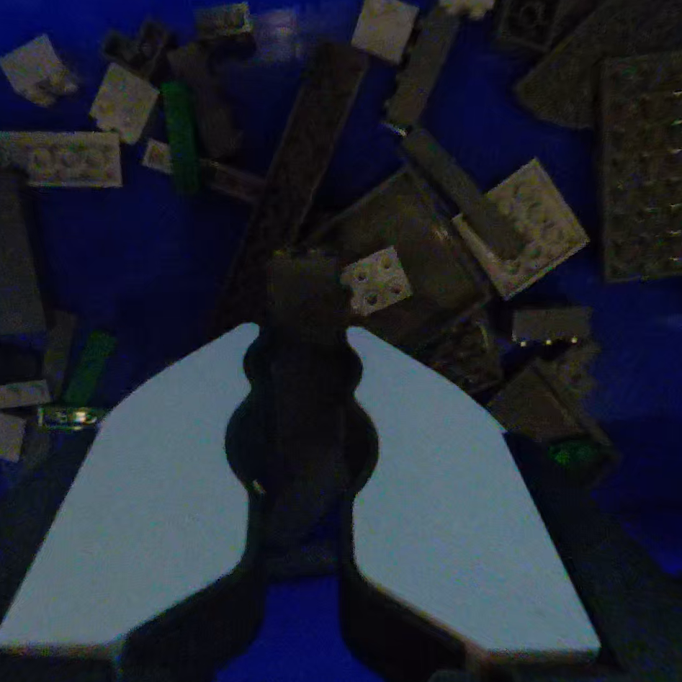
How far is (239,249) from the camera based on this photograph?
178 mm

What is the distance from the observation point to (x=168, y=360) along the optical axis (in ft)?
0.638

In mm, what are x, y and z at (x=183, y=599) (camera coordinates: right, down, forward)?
(-19, 30, 64)

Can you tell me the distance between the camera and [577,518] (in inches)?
3.15

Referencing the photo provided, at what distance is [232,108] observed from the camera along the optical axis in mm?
181

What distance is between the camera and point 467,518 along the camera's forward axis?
0.079 meters

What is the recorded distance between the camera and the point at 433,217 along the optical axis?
0.623 feet

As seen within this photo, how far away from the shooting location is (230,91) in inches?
7.21

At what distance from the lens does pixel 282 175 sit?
177 millimetres

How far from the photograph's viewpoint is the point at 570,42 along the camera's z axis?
179 mm
